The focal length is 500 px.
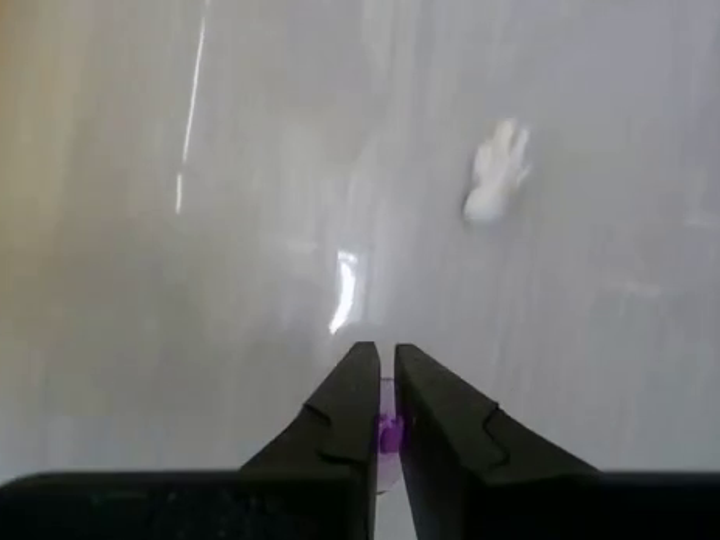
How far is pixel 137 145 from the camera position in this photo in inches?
5.81

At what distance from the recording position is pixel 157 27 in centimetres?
15.1

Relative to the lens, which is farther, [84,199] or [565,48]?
[565,48]

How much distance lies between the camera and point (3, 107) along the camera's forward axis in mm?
139

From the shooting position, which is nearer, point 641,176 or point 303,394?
point 303,394

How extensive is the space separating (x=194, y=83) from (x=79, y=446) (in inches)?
4.42

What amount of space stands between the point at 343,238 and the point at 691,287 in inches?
5.33

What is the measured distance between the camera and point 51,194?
0.141 meters

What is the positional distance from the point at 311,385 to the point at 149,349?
4.9 centimetres

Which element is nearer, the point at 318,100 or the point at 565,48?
the point at 318,100

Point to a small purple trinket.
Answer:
[387,433]

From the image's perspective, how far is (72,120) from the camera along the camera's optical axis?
14.3 cm

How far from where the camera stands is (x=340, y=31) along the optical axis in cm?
16.5

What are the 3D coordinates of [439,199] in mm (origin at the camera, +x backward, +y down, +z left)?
(-170, -24, -26)

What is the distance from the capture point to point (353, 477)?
0.037m

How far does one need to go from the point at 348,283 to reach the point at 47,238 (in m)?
0.089

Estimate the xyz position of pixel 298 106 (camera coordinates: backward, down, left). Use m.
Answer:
(-0.160, -0.052, 0.020)

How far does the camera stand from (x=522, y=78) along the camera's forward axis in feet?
0.593
